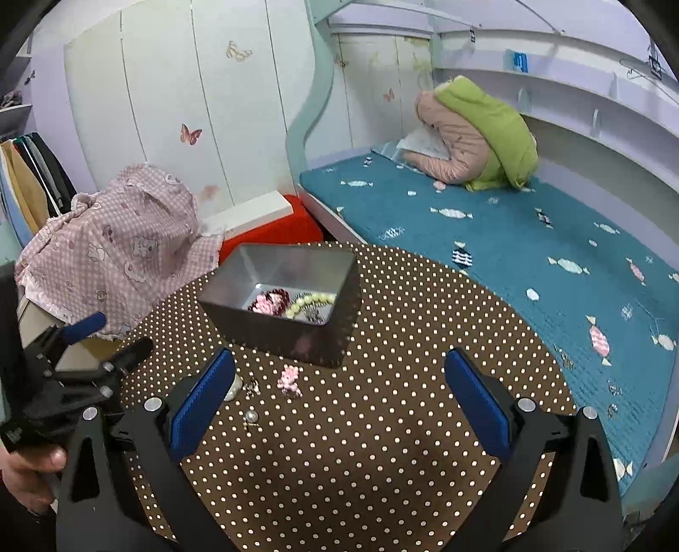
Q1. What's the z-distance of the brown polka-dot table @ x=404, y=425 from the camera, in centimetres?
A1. About 18.4 cm.

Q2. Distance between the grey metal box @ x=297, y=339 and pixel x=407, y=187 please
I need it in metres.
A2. About 1.113 m.

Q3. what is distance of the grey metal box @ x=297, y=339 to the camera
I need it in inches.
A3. About 8.6 in.

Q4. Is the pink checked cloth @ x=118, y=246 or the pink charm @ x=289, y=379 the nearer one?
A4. The pink charm.

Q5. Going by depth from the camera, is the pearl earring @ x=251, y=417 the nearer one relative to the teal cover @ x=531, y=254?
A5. Yes.

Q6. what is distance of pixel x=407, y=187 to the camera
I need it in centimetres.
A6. About 115.8 cm.

